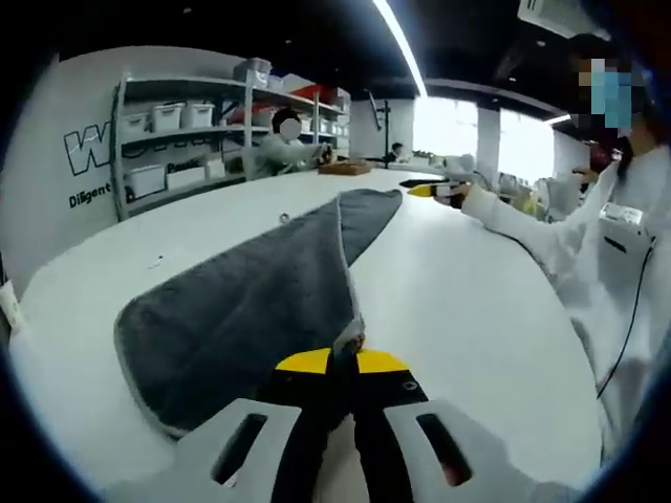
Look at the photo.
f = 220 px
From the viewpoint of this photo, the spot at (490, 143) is 4.35 m away.
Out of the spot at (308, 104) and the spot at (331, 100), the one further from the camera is the spot at (331, 100).
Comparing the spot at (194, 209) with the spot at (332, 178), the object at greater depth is the spot at (332, 178).
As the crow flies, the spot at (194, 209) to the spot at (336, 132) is 3.98 m.
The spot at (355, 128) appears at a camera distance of 5.68 m.
